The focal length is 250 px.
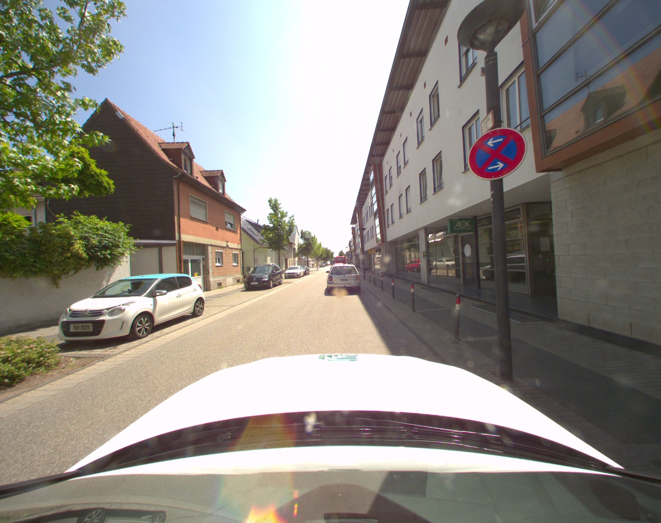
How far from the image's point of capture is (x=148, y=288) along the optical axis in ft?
24.2

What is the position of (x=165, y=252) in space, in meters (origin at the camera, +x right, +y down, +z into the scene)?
(-9.49, -0.40, 13.83)

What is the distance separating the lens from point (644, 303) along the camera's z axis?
344cm

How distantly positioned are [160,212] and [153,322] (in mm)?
10103

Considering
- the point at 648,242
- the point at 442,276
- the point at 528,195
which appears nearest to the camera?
the point at 648,242

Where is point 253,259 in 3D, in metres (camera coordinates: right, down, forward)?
(-8.92, -0.09, 26.92)

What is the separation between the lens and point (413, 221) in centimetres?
1376

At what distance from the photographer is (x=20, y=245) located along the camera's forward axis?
6.81m

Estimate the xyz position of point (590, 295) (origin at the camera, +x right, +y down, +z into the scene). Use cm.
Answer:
(430, 59, 417)

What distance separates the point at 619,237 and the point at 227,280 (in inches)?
828

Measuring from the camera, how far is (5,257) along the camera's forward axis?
642 centimetres

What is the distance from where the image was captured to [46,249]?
7.36m

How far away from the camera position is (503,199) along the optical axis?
24.0 feet

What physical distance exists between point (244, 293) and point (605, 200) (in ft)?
49.3

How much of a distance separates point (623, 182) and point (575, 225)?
939 millimetres

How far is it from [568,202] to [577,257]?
0.99 m

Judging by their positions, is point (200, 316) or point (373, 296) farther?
point (373, 296)

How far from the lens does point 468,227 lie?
31.7 ft

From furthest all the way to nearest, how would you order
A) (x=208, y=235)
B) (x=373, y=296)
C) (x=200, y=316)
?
(x=208, y=235)
(x=373, y=296)
(x=200, y=316)

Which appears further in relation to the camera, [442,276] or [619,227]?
[442,276]

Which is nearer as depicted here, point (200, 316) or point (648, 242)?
point (648, 242)

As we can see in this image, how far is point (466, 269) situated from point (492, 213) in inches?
113

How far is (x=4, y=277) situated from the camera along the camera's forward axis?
22.0ft
